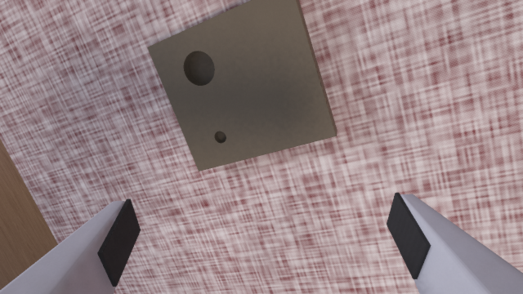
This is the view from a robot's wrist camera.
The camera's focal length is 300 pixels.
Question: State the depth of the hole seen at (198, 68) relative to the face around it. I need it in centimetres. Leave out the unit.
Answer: 1.1

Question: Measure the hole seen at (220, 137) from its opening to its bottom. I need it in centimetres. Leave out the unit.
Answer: 0.7

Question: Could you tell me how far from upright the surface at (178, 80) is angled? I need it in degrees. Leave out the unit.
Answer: 90

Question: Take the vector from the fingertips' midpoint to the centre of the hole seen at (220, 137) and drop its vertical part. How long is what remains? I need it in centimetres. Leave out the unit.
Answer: 7.7

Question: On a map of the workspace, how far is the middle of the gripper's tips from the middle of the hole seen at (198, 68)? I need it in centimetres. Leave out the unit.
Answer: 9.7

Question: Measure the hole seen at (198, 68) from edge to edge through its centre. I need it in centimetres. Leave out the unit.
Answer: 2.7

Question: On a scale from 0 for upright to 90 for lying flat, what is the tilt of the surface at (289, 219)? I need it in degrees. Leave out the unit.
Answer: 90

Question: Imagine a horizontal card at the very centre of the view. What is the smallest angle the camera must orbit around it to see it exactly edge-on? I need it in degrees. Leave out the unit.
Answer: 66

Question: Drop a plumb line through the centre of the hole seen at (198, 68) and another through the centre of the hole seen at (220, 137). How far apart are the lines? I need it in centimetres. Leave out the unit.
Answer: 5.8

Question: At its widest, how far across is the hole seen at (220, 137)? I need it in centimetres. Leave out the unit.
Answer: 1.1

